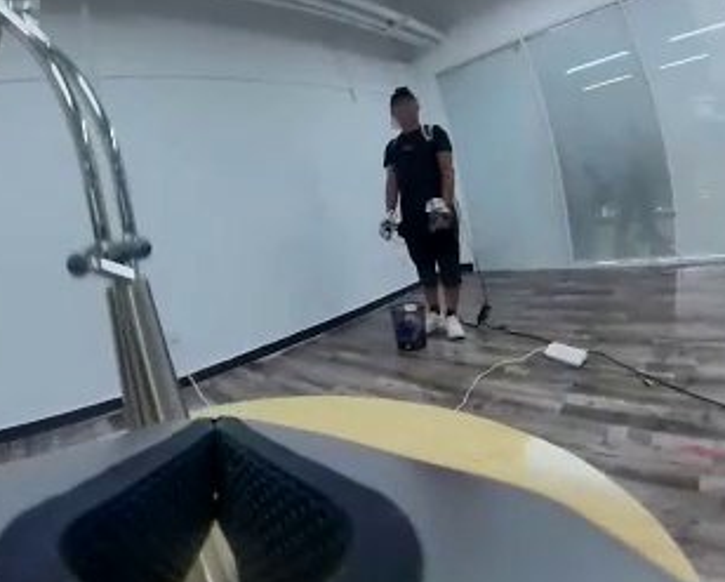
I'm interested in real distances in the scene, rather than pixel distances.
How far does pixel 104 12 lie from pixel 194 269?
2.105m

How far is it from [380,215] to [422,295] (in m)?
0.970

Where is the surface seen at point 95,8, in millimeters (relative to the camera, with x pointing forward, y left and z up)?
(1562, 1734, 2090)

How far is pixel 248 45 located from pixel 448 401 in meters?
3.078

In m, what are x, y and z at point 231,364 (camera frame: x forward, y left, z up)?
(2.504, 0.927, -0.563)

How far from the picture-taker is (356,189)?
353.8 cm

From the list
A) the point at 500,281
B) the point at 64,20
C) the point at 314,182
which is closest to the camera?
the point at 64,20

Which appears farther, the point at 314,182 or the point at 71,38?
the point at 314,182

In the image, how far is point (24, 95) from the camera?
1.294 metres

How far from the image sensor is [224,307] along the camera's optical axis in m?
2.464

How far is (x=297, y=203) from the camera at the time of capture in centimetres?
297.0

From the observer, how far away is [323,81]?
128.09 inches

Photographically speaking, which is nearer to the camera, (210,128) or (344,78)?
(210,128)

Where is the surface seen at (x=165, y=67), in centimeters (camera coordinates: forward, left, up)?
(202.9, 133.6, 169.0)

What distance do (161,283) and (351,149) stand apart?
235.3 cm

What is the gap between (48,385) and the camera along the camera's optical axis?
1.546m

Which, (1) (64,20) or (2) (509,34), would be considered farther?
(2) (509,34)

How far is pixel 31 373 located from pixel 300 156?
2.708m

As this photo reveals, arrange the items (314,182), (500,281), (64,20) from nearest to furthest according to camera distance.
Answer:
(64,20)
(314,182)
(500,281)

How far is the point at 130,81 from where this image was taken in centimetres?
183.2

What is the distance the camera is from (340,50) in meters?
3.473

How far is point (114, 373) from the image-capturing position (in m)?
1.867

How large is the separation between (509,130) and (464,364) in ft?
10.033
